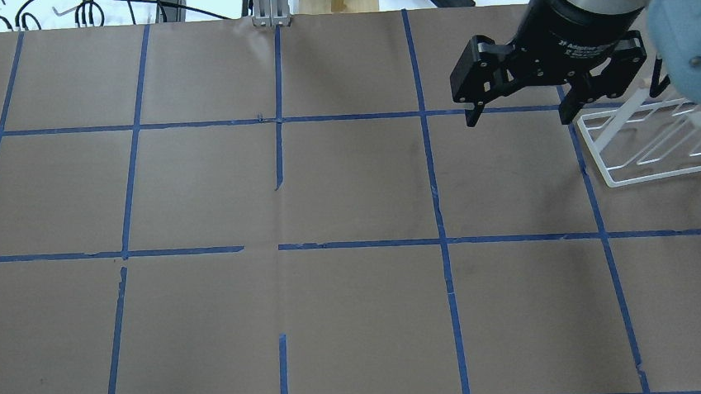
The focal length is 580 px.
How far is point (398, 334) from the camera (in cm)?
81.7
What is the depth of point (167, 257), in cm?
88.7
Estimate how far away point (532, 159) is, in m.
0.922
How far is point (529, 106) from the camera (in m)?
0.967
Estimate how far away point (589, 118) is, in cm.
94.1
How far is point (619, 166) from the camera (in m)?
0.906
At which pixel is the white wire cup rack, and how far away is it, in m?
(632, 144), 0.919 m
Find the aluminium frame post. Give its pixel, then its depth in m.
(270, 2), 1.019 m
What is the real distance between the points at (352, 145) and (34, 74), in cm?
59.3
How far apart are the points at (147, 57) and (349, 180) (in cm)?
44.4
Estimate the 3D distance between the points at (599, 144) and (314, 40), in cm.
50.7
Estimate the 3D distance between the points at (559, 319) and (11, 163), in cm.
89.7
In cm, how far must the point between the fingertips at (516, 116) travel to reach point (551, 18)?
16.1
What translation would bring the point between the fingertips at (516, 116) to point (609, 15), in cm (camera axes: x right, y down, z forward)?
-0.9, -2.8, -17.1
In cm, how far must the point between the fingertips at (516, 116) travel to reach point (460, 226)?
32.4
